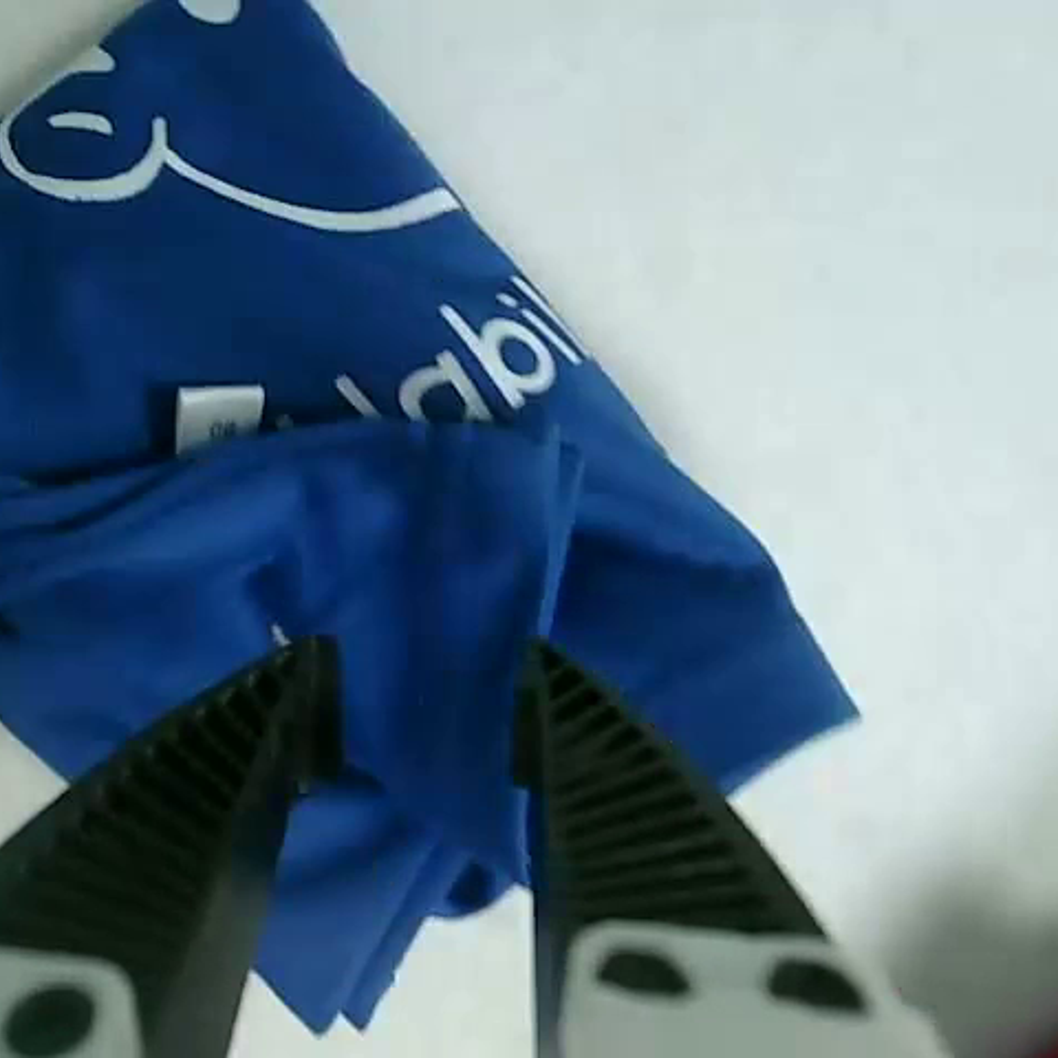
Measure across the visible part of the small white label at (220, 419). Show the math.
Actual span ~ 1.4 cm
Endpoints: (175, 419), (261, 419)
Apparent span = 261 - 175 = 86 px
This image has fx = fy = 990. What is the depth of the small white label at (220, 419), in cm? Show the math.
Distance from the camera = focal length * actual span / apparent span = 990 * 1.4 / 86 = 16.1 cm
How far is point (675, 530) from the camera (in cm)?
16.8
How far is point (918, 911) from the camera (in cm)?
21.3
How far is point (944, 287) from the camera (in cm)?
20.8
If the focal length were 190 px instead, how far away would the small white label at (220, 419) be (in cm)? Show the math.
Distance from the camera = focal length * actual span / apparent span = 190 * 1.4 / 86 = 3.1 cm
